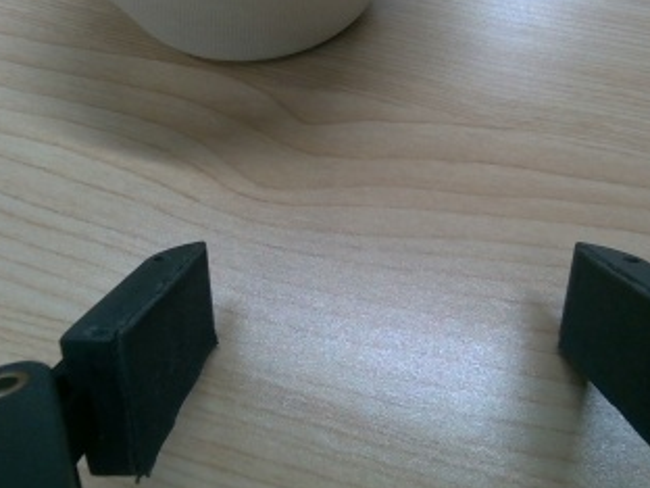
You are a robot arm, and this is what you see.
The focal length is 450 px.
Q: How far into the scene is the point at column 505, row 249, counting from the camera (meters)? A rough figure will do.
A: around 0.11 meters
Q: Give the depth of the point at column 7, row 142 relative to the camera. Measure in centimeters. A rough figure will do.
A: around 14 centimeters
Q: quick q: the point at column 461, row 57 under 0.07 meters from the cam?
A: no
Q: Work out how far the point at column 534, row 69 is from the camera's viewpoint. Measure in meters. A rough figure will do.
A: around 0.14 meters
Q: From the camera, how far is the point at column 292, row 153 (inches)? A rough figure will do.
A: around 5 inches
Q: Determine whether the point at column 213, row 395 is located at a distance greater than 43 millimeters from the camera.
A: yes
